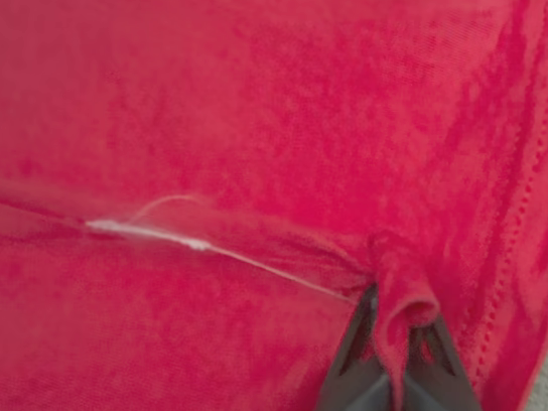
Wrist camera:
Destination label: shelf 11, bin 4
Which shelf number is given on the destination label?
Shelf 11

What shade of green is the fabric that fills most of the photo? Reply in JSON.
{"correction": "The fabric is not green", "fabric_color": "pinkish red"}

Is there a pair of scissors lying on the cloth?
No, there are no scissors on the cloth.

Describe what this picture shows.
A dark gripper at the bottom pinches a fold of soft pinkish-red fabric, with a thin light thread and a white strip along a crease and a line of stitching at the right.

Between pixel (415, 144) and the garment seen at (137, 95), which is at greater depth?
garment seen at (137, 95)

